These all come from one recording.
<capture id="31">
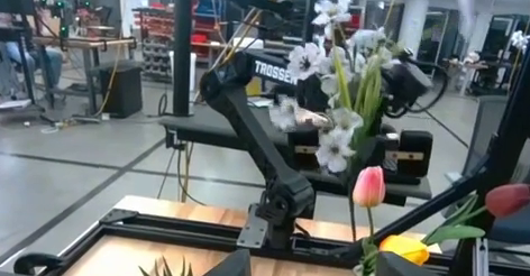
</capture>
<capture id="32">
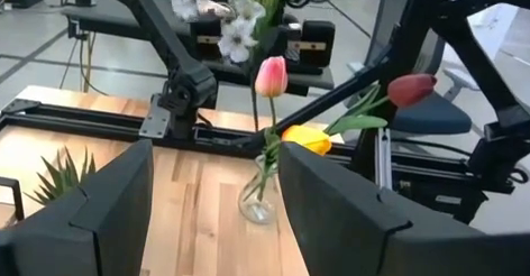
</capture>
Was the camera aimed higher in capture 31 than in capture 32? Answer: yes
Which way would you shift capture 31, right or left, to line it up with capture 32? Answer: left
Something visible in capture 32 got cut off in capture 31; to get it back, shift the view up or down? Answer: down
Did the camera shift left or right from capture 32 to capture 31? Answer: left
